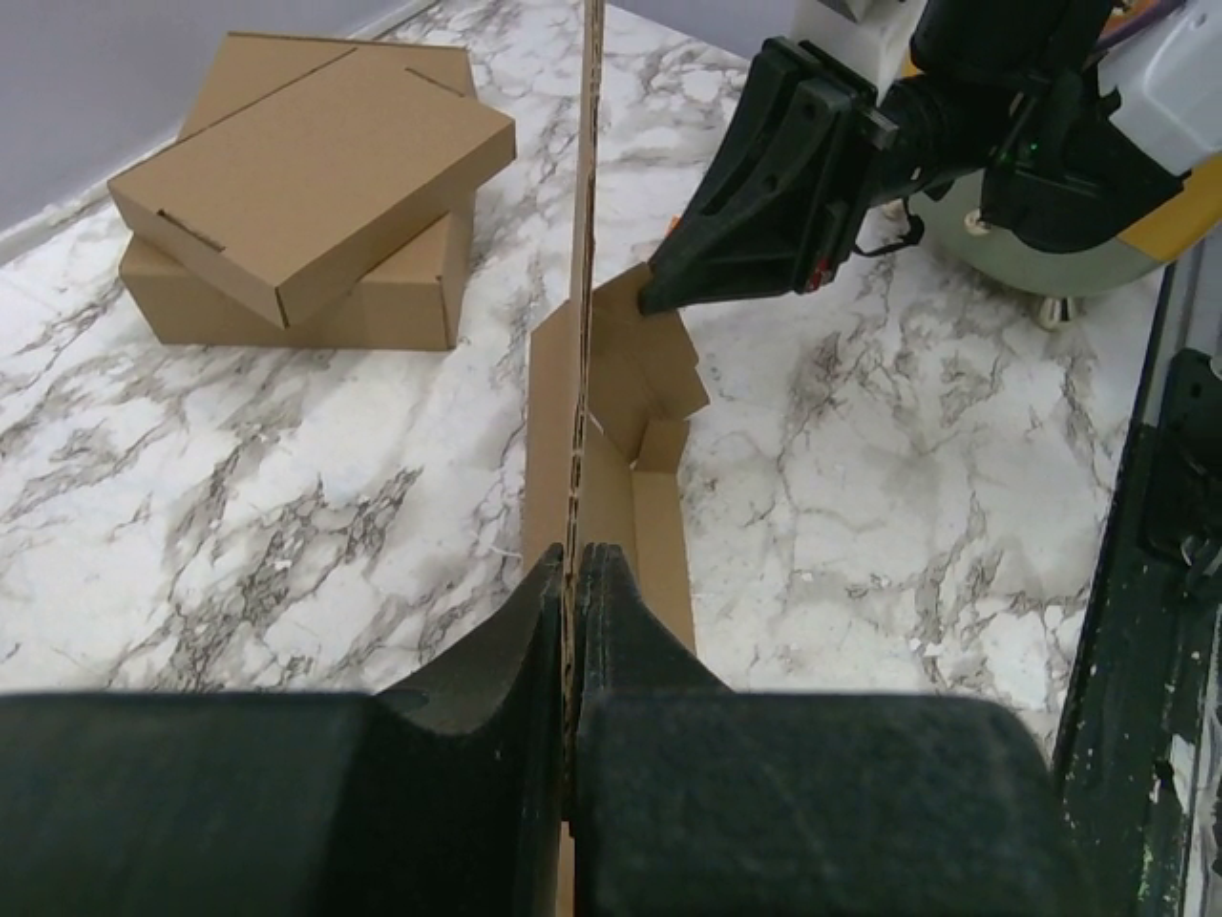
Prompt: Judging by the image, how wide do you think the box located at (x=291, y=195) is?
Response: 206 mm

Prompt: How far away from the viewer does the box located at (x=291, y=195) sit?
Response: 420 mm

